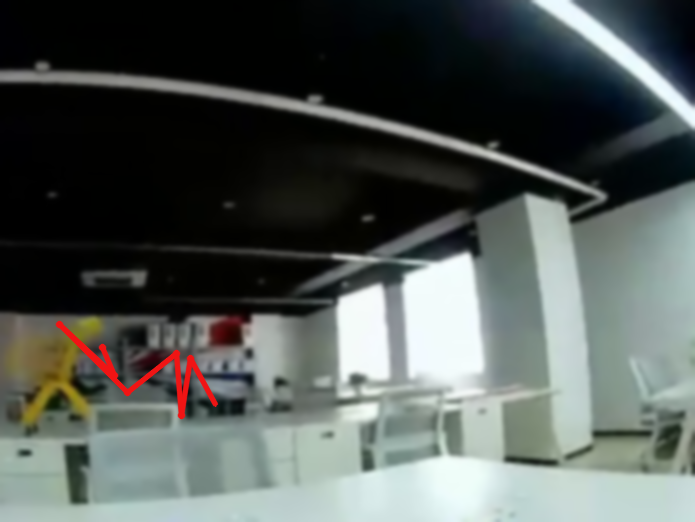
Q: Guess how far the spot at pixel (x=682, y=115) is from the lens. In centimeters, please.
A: 282
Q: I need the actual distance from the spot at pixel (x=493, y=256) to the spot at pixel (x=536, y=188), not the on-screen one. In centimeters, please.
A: 84
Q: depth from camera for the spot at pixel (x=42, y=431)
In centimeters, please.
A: 202
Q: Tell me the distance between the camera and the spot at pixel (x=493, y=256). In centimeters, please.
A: 476
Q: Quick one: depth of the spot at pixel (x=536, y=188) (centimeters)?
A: 461
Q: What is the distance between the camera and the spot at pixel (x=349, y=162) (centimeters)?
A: 397
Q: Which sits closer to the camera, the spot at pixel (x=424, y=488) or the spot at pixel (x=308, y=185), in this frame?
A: spot at pixel (x=424, y=488)
